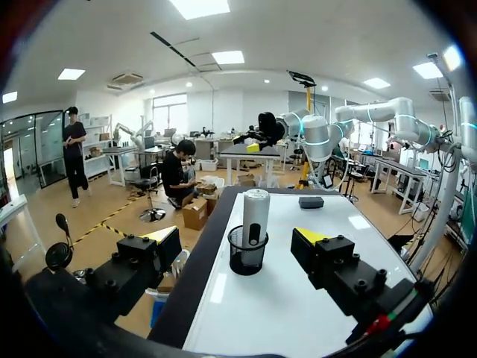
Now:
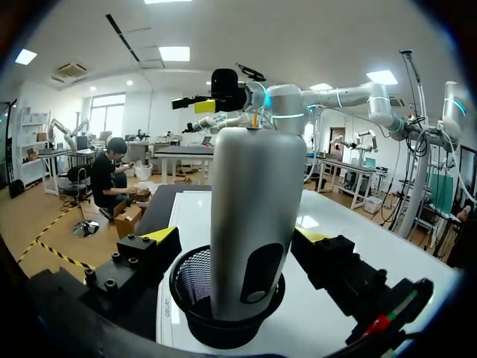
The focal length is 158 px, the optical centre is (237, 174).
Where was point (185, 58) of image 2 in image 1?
[239, 61]
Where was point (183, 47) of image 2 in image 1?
[236, 51]
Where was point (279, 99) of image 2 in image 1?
[308, 131]
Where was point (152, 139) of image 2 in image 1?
[216, 136]
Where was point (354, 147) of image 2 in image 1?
[407, 147]
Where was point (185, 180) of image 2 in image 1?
[249, 175]
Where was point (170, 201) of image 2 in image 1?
[232, 201]
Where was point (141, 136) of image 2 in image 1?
[206, 133]
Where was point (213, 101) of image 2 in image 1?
[257, 145]
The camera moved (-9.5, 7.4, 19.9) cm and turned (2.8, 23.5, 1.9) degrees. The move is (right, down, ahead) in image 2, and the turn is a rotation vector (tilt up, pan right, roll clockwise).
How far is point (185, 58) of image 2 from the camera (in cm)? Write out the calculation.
In image 1: (239, 61)
Lens distortion: too large to triangulate
Estimated depth ≈ 244.7 cm
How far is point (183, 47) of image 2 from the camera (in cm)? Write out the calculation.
In image 1: (236, 51)
Lens distortion: too large to triangulate
Estimated depth ≈ 201.2 cm
